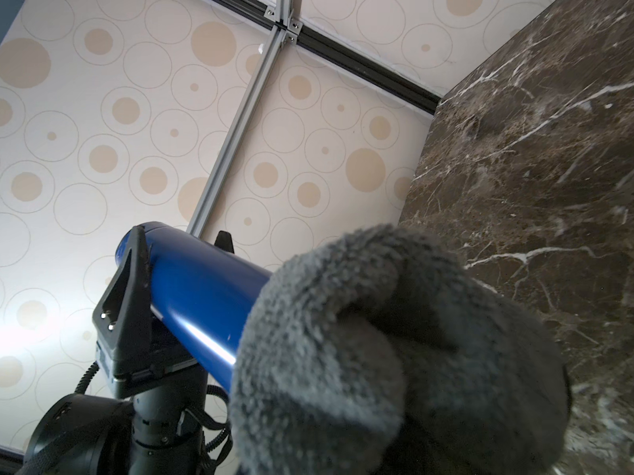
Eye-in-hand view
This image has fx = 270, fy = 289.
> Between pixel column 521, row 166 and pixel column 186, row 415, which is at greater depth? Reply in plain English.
Pixel column 521, row 166 sits farther back.
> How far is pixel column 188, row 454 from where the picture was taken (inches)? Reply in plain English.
Approximately 8.4 inches.
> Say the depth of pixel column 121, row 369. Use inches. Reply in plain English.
6.3 inches or so.
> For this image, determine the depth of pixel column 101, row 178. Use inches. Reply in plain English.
Around 21.5 inches.
